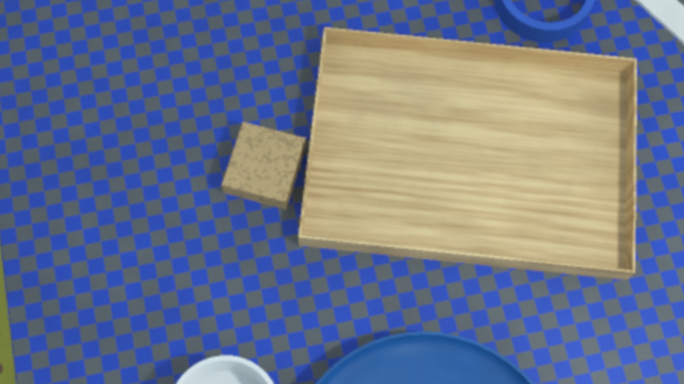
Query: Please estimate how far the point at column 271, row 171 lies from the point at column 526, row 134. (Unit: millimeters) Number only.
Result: 235
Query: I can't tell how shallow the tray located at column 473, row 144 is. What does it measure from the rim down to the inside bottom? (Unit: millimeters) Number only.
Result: 23
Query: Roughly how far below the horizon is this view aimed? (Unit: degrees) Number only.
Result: 70
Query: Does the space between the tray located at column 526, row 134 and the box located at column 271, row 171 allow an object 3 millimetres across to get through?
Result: Yes.
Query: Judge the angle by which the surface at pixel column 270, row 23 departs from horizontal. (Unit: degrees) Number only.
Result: 0
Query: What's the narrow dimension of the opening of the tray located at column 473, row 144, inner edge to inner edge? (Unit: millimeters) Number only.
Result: 200
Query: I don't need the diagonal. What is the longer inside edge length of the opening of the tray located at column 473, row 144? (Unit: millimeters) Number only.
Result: 283
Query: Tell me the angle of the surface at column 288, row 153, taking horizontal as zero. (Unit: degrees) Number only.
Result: 0
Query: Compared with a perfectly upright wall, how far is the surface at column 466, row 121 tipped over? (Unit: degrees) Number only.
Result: 90
